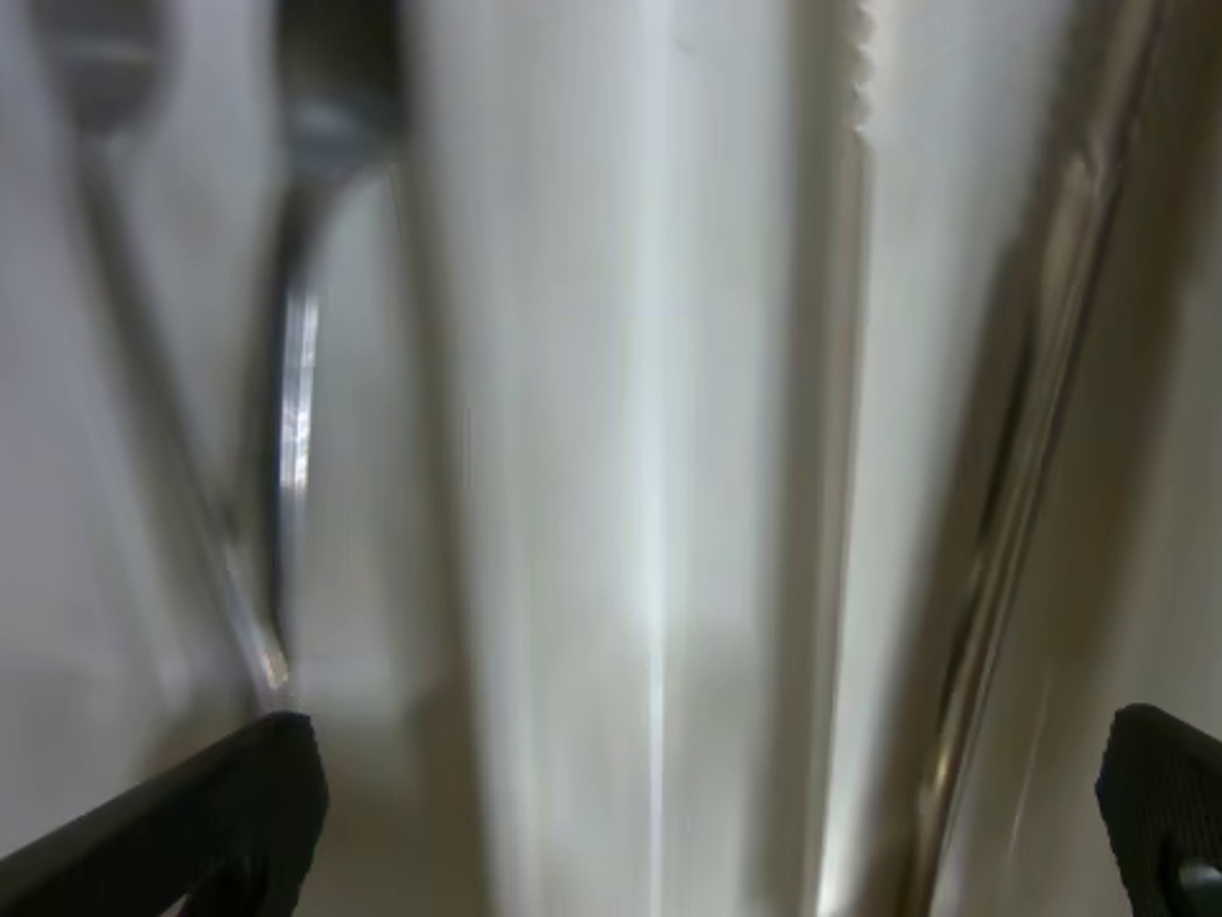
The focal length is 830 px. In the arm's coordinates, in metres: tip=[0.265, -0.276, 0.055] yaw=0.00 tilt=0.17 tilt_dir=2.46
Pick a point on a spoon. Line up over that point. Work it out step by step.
Spoon: at (339, 64)
Where the gripper would land: (757, 538)
Gap right in the picture ≈ -0.066 m
Gap up in the picture ≈ 0.077 m
Picture right, in the arm's axes = (cos(yaw), sin(yaw)) = (cos(0.00), sin(0.00)) = (1.000, 0.000)
Picture up, in the arm's axes = (-sin(yaw), cos(yaw)) = (0.000, 1.000)
Move = gap right * picture right + gap up * picture up = -0.066 * (1.000, 0.000) + 0.077 * (0.000, 1.000) = (-0.066, 0.077) m
Target = tip + move = (0.265, -0.276) + (-0.066, 0.077) = (0.199, -0.199) m
Distance to move = sqrt((-0.066)^2 + 0.077^2) = 0.101 m
Lined up before moving (within 0.02 m)? 0.101 >= 0.02, so no
